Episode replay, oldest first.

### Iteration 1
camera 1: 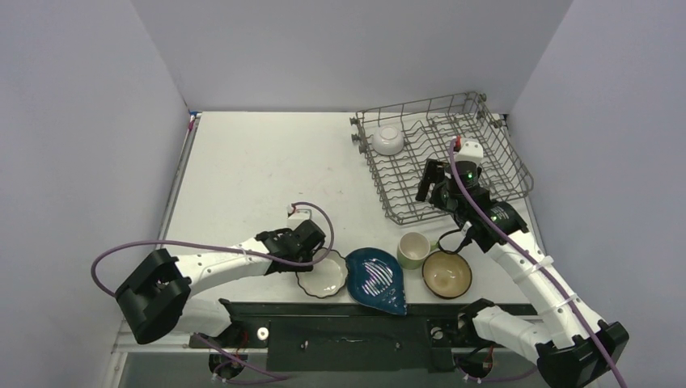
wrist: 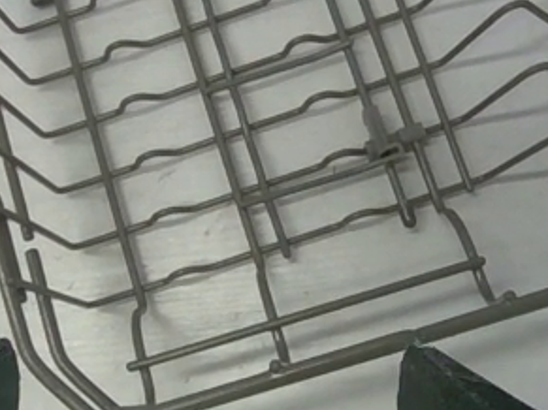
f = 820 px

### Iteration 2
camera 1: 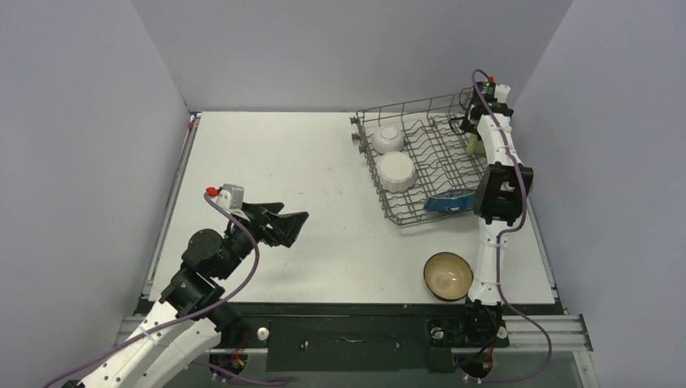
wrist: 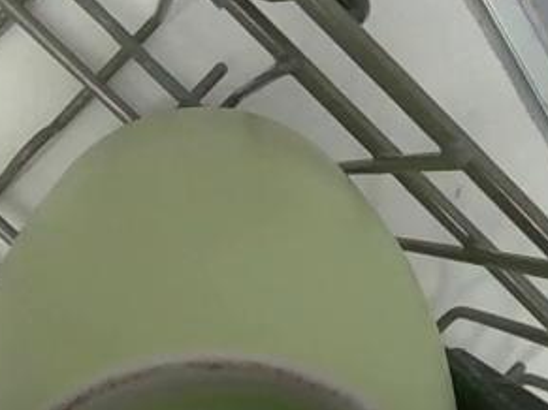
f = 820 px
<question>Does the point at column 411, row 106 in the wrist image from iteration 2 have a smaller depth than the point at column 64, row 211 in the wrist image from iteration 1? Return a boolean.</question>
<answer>true</answer>
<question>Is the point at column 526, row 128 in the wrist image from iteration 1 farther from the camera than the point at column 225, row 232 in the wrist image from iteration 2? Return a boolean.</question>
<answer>true</answer>
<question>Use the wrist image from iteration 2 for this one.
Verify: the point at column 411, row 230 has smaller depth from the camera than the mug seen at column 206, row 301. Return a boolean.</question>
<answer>false</answer>
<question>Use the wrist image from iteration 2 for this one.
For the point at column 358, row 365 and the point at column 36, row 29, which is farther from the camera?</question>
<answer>the point at column 36, row 29</answer>
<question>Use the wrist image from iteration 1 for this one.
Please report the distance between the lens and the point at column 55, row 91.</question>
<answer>around 406 millimeters</answer>
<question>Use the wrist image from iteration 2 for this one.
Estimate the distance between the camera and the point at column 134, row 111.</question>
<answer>around 217 millimeters</answer>
